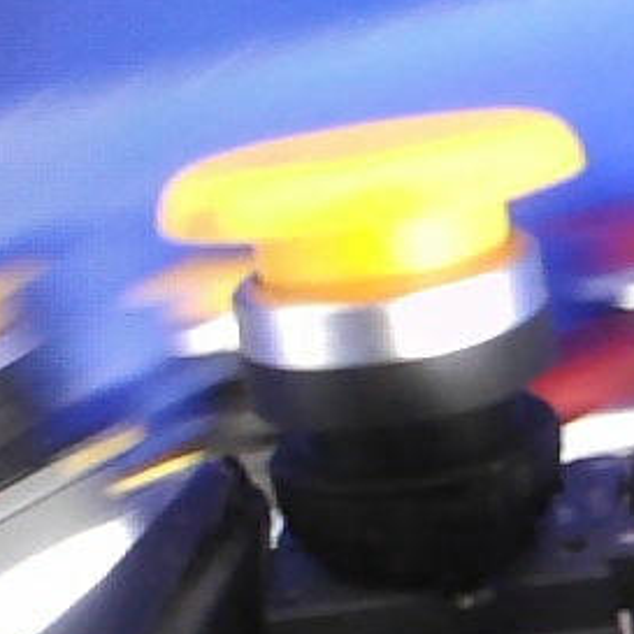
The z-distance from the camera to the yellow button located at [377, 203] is 10.1 cm.
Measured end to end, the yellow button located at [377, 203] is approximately 3.7 cm.
